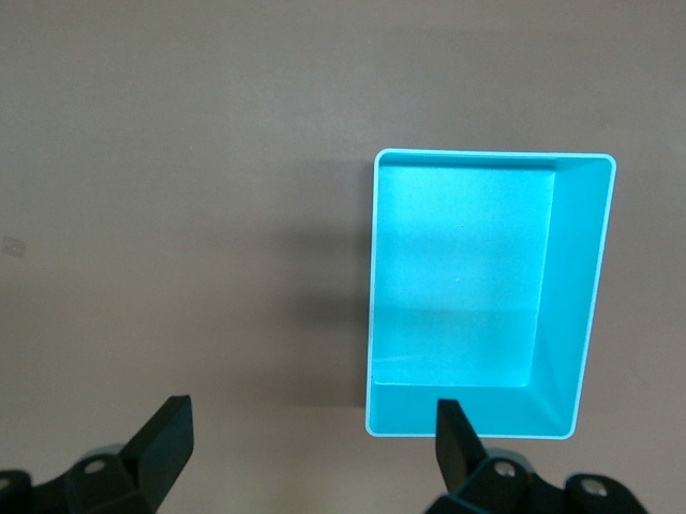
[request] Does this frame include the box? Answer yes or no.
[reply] yes
